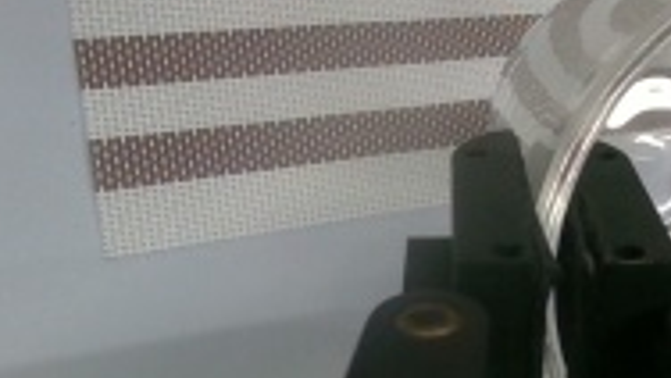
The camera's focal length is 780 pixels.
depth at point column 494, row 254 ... 8 cm
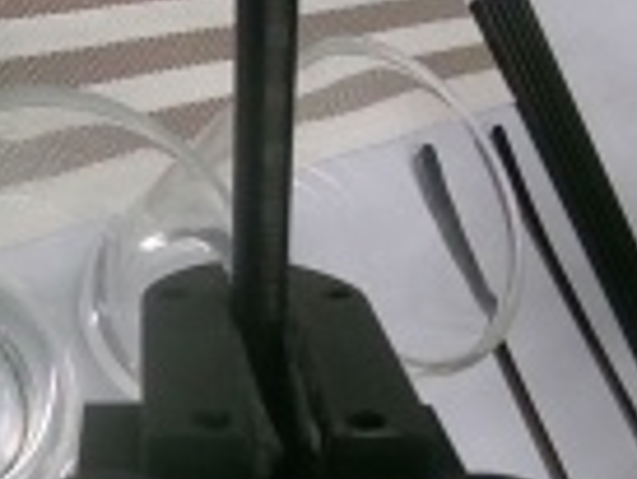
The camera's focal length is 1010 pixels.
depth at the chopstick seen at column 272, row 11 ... 9 cm
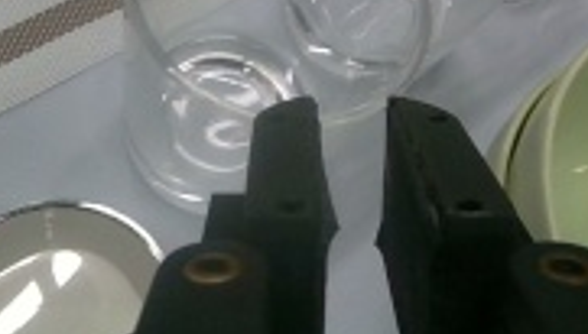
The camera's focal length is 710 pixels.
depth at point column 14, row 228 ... 19 cm
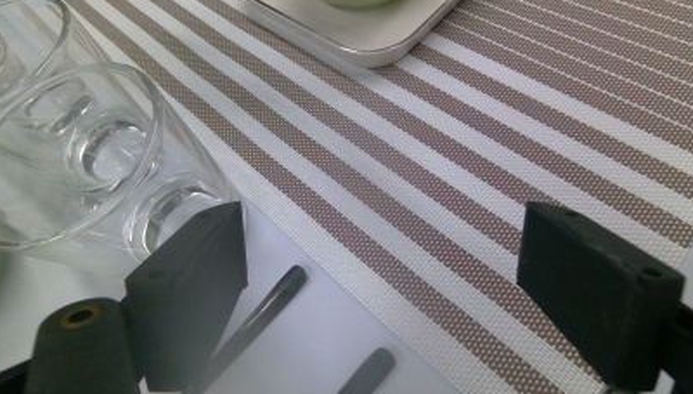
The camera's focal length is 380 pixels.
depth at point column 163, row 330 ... 6 cm
